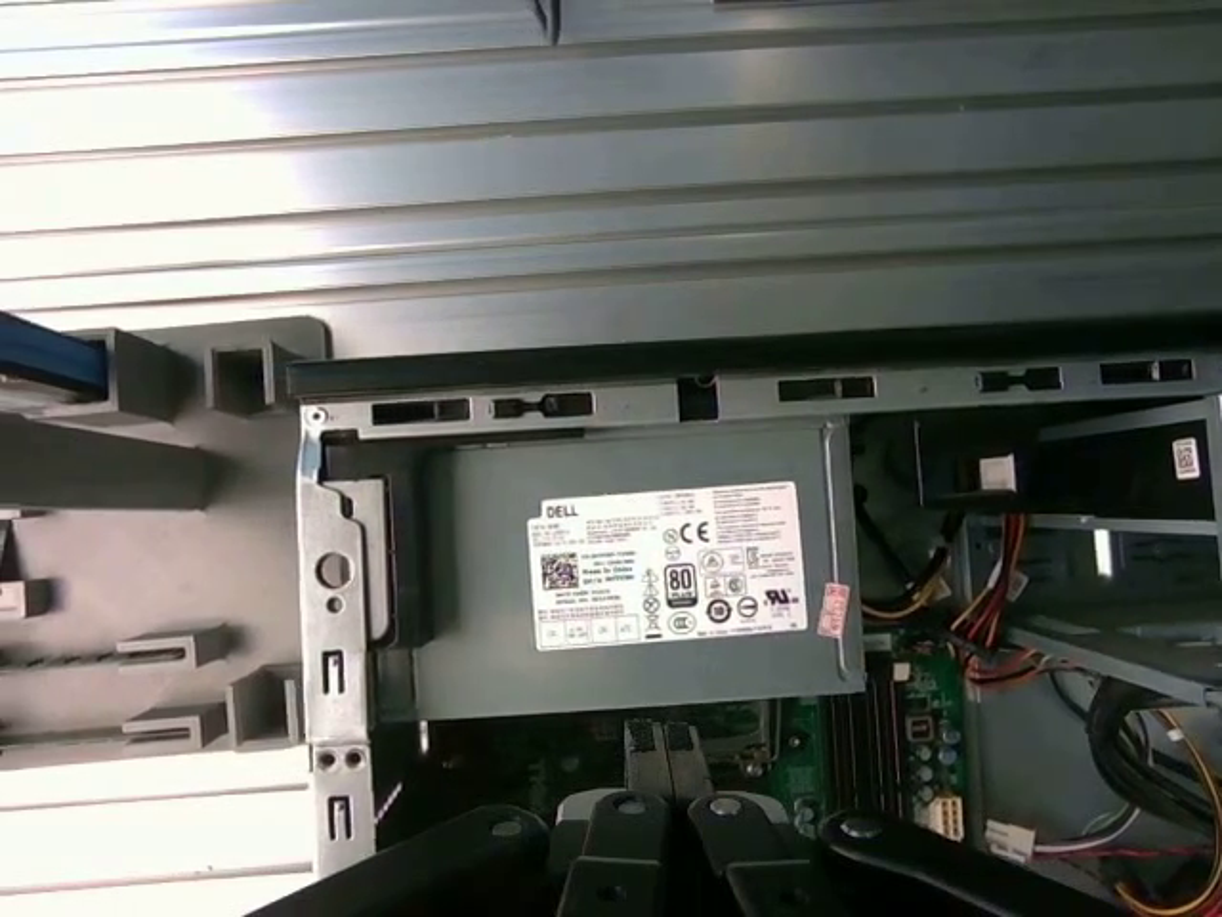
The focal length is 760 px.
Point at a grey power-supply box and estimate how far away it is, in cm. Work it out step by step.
Location: (642, 568)
Endpoints: (433, 582), (854, 554)
Apparent span = sqrt((854 - 433)^2 + (582 - 554)^2) = 422 px
Real span ≈ 12.0 cm
Depth = focal length * real span / apparent span = 760 * 12.0 / 422 = 21.6 cm
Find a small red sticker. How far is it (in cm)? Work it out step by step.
Location: (833, 612)
Endpoints: (829, 637), (839, 583)
Apparent span = sqrt((839 - 829)^2 + (637 - 583)^2) = 55 px
Real span ≈ 1.6 cm
Depth = focal length * real span / apparent span = 760 * 1.6 / 55 = 22.1 cm
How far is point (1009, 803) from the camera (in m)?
0.364
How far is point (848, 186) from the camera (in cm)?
38.3
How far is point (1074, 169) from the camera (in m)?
0.384
